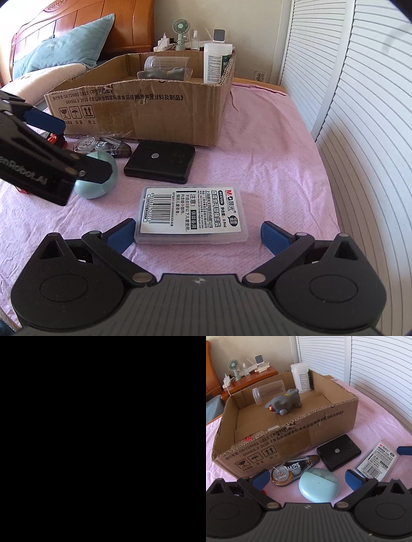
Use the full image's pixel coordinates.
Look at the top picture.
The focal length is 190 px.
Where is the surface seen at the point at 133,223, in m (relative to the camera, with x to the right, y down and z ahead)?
(-0.049, 0.033, 0.131)

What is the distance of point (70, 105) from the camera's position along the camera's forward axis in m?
0.199

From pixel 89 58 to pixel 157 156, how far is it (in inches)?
40.63

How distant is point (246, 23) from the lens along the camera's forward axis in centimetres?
91.3

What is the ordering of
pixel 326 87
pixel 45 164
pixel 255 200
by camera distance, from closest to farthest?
1. pixel 45 164
2. pixel 255 200
3. pixel 326 87

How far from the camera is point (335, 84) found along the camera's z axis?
0.405 m

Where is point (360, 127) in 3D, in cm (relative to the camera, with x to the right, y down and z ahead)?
(37.0, -11.5, 31.6)

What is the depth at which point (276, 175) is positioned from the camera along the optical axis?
0.194 m

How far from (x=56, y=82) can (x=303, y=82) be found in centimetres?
115.8

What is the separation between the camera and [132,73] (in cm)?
39.2

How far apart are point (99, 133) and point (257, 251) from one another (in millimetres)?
231

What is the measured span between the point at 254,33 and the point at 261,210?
1283mm

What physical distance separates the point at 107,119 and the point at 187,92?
0.108 metres

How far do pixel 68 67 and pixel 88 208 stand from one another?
954mm

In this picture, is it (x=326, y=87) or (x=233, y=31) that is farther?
(x=233, y=31)

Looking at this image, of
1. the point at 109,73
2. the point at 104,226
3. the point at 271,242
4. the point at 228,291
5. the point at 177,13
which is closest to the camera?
the point at 228,291

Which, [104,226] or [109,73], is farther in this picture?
[109,73]

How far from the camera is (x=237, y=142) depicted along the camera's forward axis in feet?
0.766

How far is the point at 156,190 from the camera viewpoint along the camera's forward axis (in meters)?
0.167

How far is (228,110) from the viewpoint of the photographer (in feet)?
0.968

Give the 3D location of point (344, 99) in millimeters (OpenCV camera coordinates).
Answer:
(387, -208, 376)

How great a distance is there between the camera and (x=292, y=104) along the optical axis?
1.088ft

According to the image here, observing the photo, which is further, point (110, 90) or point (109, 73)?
point (109, 73)
